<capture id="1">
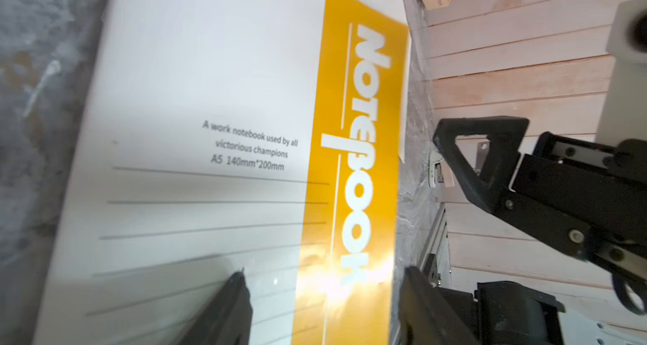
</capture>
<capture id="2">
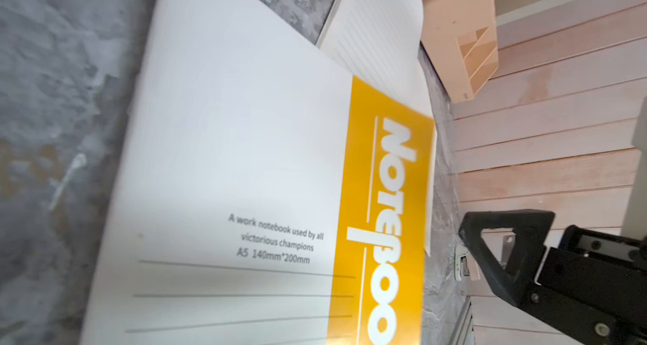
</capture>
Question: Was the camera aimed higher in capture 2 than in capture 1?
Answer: Yes.

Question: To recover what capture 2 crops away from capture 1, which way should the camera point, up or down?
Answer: Down.

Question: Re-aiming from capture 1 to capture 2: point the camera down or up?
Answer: Up.

